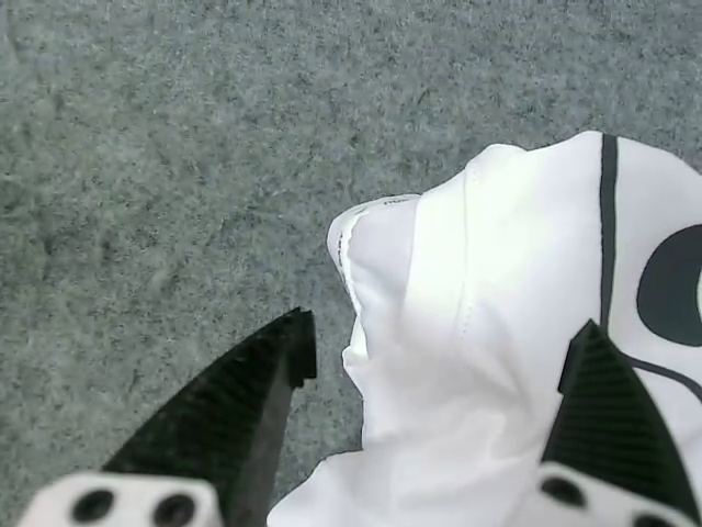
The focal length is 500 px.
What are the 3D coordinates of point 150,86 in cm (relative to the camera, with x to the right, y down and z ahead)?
(-8.7, -7.6, 22.4)

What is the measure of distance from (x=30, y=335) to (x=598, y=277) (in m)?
0.211

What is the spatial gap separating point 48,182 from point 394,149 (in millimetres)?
152

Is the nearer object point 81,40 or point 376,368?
point 376,368

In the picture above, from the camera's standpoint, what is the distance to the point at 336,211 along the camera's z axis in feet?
0.730

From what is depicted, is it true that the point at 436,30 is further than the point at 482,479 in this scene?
Yes

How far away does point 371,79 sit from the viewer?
0.234 m

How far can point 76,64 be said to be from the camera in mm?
223

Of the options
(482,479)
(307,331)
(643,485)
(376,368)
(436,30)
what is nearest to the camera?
(643,485)

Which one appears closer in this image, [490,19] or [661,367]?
[661,367]

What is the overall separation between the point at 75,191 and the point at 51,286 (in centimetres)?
4.1

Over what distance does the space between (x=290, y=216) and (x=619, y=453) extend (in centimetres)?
16.2

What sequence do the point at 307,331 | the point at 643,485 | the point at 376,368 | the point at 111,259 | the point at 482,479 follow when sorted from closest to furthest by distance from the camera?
the point at 643,485 → the point at 307,331 → the point at 482,479 → the point at 376,368 → the point at 111,259

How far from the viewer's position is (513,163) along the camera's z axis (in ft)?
0.474

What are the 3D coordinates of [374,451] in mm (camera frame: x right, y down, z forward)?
(10, 64, 165)

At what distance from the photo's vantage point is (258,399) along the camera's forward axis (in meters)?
0.098

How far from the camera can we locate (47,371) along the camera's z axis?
203 mm

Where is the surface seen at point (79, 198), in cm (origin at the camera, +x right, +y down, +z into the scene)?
(-11.4, -2.5, 21.4)

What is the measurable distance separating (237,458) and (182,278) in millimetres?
141

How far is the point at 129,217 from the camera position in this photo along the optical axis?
0.215 metres

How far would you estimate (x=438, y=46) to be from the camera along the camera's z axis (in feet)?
0.784

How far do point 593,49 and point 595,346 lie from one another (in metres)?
0.192

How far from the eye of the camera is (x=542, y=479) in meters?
0.076
